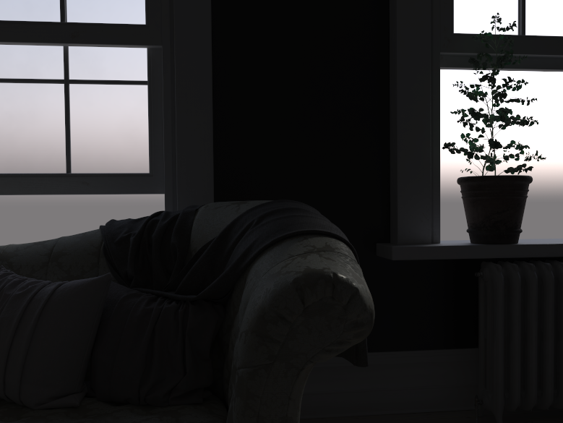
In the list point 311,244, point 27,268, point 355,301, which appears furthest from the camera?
point 27,268

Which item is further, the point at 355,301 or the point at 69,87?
the point at 69,87

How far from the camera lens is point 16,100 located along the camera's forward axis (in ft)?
10.4

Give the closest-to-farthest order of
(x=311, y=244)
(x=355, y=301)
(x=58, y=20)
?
(x=355, y=301) < (x=311, y=244) < (x=58, y=20)

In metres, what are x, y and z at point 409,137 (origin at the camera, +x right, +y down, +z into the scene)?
(0.65, -0.38, 3.28)

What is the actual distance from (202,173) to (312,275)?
1604mm

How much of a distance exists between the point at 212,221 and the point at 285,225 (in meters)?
0.45

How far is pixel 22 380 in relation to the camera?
2115 millimetres

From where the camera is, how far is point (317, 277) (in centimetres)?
166

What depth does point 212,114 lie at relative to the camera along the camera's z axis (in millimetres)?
3162

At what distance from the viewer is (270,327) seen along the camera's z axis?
1.66 m

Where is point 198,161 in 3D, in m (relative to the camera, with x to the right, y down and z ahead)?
(-0.41, -0.24, 3.16)

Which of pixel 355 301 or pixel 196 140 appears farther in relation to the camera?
pixel 196 140

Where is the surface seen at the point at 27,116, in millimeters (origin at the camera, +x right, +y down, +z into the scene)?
(-1237, -461, 3170)

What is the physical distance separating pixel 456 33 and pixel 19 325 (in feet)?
8.22

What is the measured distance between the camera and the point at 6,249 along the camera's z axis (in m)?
2.66

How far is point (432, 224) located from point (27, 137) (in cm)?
208

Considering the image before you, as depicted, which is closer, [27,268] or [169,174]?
[27,268]

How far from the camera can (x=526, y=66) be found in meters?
3.43

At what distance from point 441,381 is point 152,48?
7.54ft

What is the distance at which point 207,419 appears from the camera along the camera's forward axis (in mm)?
2010

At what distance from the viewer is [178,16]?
314 cm

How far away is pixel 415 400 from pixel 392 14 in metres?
2.04
